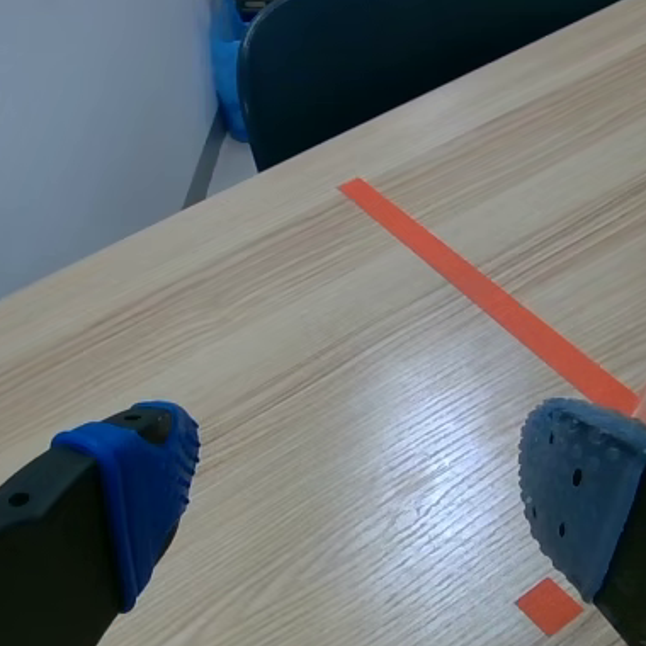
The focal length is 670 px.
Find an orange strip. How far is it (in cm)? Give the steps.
Location: (548, 606)
Endpoints: (533, 622), (563, 592)
Apparent span = sqrt((563 - 533)^2 + (622 - 592)^2) = 42 px
Actual span ≈ 1.9 cm
Distance = focal length * actual span / apparent span = 670 * 1.9 / 42 = 30.3 cm
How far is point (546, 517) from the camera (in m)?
0.126
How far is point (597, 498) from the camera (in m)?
0.108
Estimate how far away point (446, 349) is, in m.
0.381
